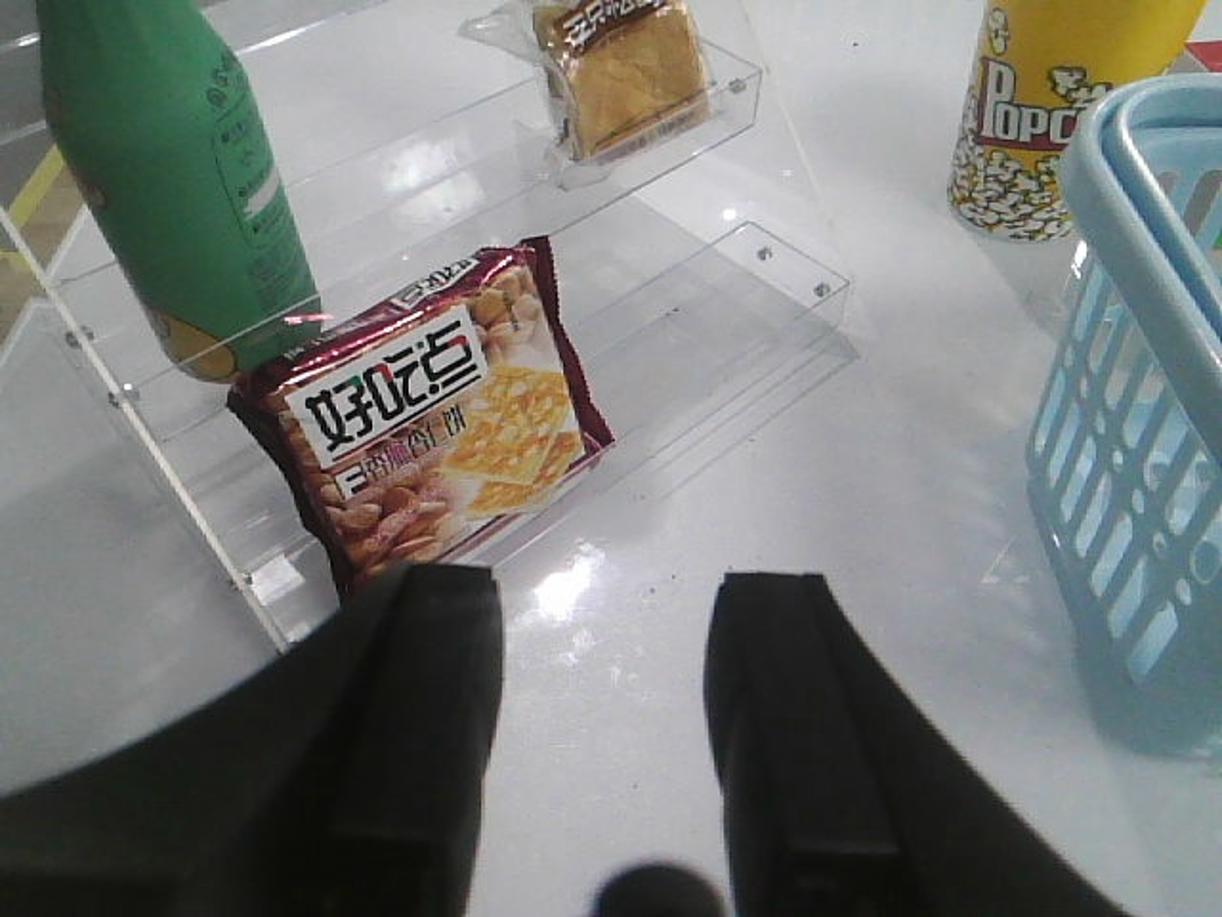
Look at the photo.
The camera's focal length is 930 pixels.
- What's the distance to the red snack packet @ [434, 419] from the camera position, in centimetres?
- about 38.6cm
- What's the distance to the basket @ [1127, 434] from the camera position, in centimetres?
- about 34.8cm
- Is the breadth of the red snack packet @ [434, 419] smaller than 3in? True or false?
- false
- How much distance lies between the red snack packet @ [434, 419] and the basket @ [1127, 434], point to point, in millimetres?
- about 266mm
